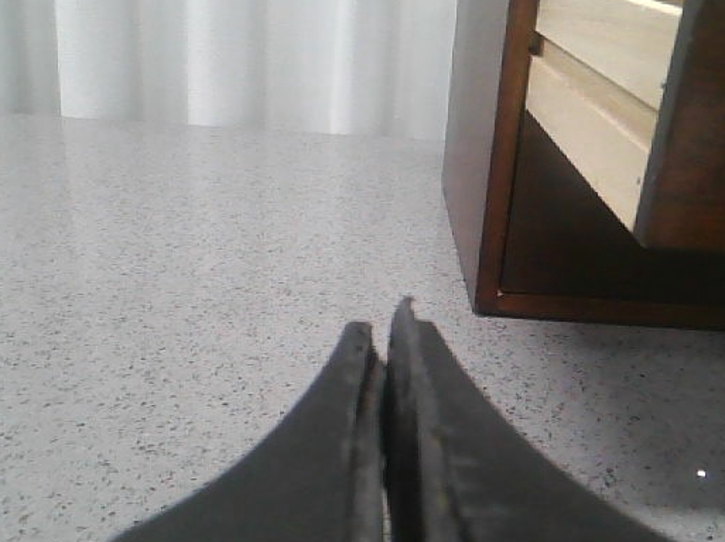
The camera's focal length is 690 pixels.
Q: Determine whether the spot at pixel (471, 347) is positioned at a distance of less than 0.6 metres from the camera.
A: Yes.
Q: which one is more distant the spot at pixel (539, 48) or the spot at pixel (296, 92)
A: The spot at pixel (296, 92).
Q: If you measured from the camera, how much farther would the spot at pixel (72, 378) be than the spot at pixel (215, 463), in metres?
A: Roughly 0.048 metres.
